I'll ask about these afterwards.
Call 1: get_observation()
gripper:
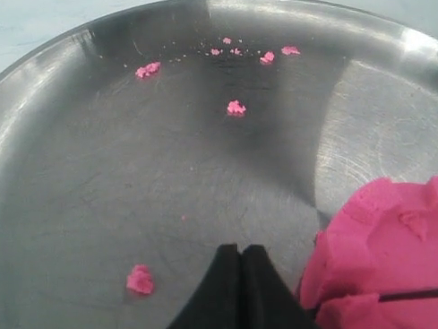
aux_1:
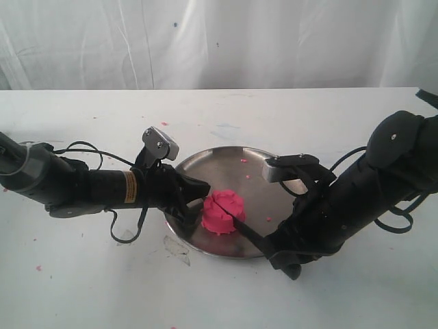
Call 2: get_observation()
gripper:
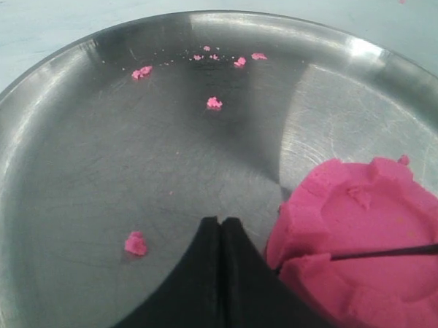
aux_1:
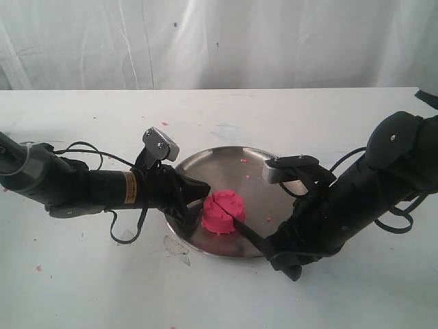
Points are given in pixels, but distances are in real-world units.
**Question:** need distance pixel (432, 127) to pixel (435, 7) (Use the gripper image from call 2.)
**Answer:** About 7.2 inches, straight-line.

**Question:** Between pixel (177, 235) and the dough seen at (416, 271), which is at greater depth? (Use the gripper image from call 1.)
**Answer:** Probably pixel (177, 235).

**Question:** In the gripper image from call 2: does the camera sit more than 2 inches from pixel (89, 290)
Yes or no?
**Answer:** yes

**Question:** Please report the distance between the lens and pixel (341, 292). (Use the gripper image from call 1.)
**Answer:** Approximately 4.5 inches.

